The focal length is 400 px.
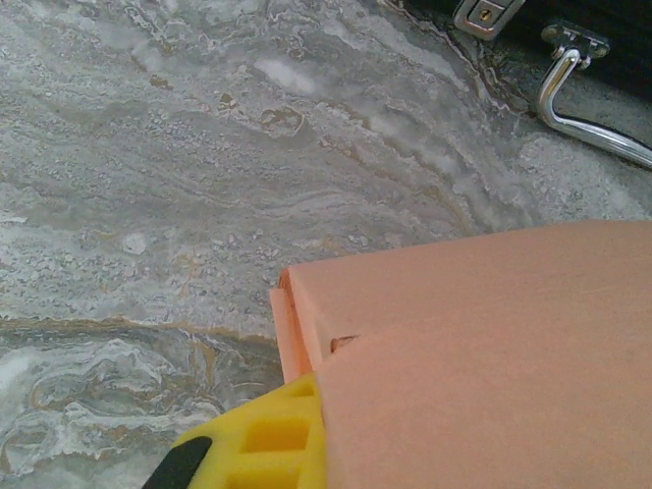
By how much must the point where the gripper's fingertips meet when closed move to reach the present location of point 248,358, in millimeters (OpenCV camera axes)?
(-40, 18, 95)

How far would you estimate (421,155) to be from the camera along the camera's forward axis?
0.704 ft

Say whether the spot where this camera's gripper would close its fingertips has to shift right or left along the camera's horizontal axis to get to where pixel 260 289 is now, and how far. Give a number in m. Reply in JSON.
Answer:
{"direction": "left", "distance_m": 0.035}

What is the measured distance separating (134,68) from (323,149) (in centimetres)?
10.3

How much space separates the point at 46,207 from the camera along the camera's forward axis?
0.185 meters

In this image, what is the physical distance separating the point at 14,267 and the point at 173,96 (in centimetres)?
10.9

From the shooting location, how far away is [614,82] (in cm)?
22.9

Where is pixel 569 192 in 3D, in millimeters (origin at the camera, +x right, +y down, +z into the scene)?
(135, -30, 224)

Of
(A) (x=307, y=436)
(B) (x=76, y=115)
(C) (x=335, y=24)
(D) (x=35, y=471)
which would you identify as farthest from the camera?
(C) (x=335, y=24)

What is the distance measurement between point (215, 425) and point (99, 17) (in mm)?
221

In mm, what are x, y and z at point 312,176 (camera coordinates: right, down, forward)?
(-10, -35, 204)

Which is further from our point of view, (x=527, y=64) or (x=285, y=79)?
(x=527, y=64)

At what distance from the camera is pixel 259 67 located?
209 mm

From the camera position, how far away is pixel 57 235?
183 mm

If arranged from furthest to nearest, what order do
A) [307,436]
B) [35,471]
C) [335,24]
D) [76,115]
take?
[335,24]
[76,115]
[35,471]
[307,436]

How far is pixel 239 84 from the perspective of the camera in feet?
0.677

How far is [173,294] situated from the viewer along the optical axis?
18.7cm

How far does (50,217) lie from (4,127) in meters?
0.049

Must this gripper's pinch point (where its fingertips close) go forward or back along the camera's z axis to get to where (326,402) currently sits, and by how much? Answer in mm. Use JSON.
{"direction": "back", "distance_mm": 19}

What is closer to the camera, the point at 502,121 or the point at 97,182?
the point at 97,182

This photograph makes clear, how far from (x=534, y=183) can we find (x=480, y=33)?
0.087 m

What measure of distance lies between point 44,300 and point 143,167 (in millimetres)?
75

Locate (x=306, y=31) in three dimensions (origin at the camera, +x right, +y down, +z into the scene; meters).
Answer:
(-0.013, -0.116, 0.216)

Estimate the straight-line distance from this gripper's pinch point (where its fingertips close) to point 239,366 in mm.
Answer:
105

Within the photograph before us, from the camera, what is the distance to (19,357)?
174 mm

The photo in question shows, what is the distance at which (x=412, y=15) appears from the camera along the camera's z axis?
22.6cm
